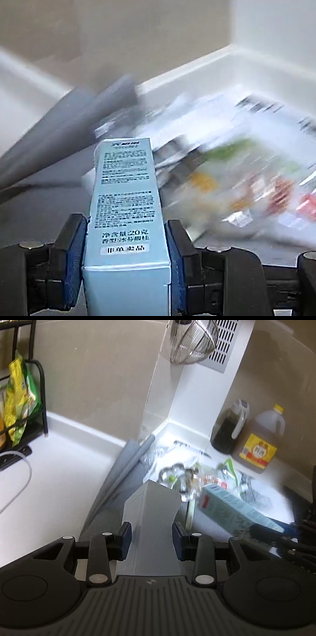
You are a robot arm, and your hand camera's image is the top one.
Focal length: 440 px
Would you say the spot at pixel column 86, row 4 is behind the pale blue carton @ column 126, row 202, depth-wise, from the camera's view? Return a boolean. True
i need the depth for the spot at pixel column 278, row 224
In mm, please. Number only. 327
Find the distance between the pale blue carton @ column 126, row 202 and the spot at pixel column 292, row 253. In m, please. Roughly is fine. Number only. 0.24
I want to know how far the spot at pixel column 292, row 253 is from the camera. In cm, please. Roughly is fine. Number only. 33
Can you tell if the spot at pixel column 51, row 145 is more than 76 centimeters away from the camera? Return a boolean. False
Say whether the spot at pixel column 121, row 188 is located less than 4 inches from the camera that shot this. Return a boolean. False
